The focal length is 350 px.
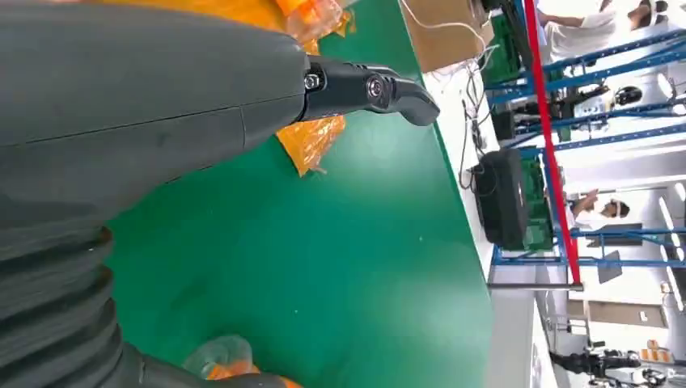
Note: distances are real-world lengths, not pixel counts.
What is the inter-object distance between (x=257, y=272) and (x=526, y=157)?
2874 millimetres

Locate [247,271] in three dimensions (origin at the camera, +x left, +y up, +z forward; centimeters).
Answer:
(9.4, -7.0, 32.4)

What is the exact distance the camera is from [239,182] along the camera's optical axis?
327 millimetres

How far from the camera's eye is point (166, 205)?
0.878 ft

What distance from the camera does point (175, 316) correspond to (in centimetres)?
26.5

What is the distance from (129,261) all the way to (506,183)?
93.2 centimetres

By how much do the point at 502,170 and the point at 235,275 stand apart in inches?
33.25

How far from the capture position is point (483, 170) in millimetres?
950

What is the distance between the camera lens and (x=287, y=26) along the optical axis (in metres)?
0.374

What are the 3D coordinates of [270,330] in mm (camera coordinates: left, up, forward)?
(76, -132, 340)

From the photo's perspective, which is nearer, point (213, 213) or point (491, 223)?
point (213, 213)

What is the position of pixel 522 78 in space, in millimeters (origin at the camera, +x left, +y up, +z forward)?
(-1266, 852, 2491)

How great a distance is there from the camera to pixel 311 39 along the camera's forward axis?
0.383m

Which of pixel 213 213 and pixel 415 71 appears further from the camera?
pixel 415 71

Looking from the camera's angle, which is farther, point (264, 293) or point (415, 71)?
point (415, 71)

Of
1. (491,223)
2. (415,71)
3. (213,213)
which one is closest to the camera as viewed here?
(213,213)

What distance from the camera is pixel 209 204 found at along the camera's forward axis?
0.980ft

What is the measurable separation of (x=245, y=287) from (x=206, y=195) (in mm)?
93

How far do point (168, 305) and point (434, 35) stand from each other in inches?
25.71

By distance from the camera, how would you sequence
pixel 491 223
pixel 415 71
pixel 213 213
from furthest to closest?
pixel 491 223 → pixel 415 71 → pixel 213 213

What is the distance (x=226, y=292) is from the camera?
30.4 cm

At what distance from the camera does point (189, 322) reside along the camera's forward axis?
0.900 feet

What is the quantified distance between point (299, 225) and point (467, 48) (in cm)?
51.8
